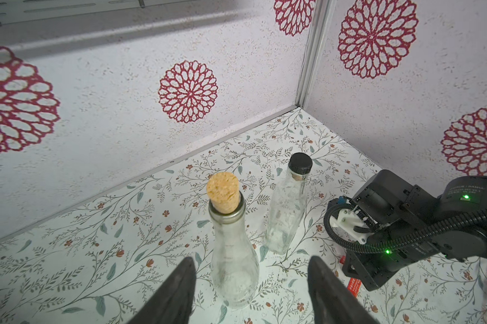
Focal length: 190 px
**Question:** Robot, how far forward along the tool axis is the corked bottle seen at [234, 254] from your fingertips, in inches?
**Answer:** approximately 2.4 in

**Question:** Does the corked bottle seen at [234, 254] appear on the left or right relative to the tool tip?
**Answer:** left

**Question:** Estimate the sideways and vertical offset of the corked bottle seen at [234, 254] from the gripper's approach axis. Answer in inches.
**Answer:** left by 0.8 in; down by 2.9 in

